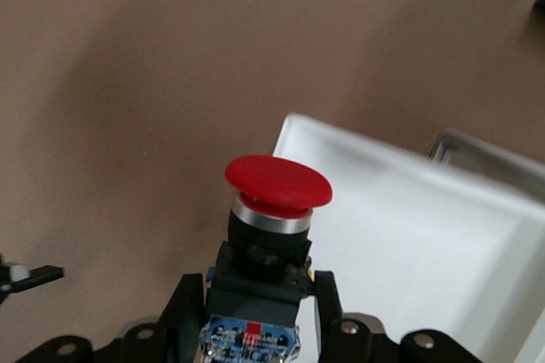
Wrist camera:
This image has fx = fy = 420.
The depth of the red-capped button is 13.9 centimeters.
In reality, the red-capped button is 3.7 centimeters wide.
